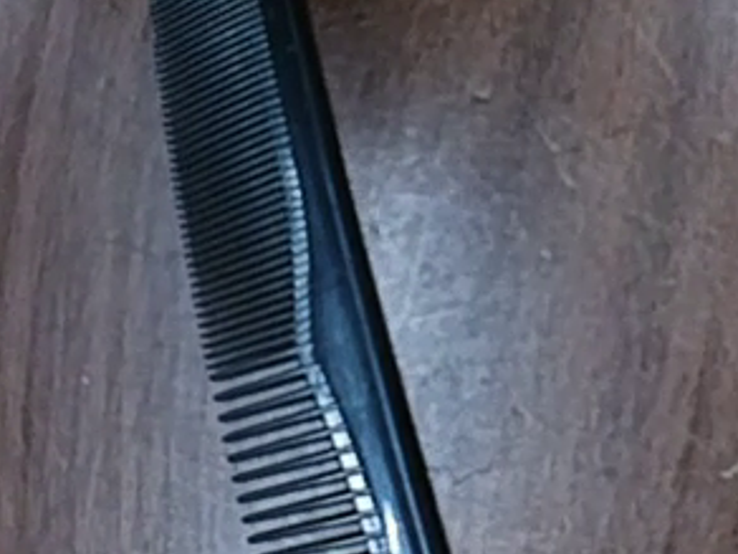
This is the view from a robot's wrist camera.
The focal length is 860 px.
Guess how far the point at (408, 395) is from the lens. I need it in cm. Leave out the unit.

10.2

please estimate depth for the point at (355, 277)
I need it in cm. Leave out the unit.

10.5

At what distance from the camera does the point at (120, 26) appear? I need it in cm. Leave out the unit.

12.4

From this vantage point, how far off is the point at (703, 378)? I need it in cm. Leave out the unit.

9.0

